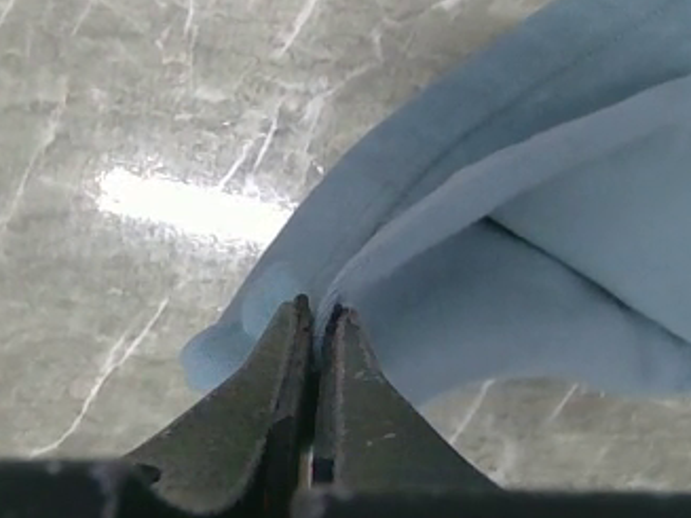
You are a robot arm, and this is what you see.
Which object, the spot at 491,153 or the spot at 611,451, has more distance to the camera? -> The spot at 611,451
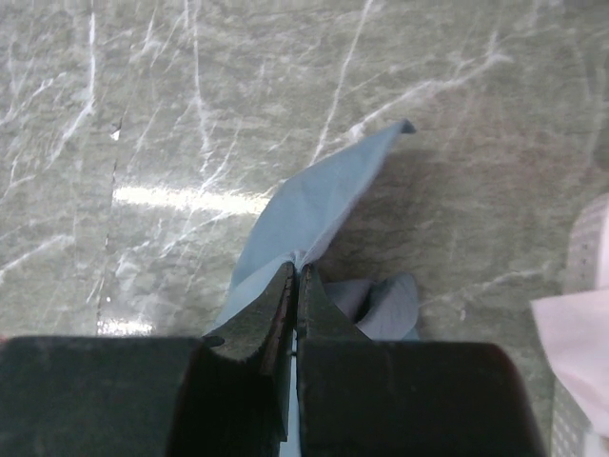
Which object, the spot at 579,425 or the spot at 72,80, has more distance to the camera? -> The spot at 72,80
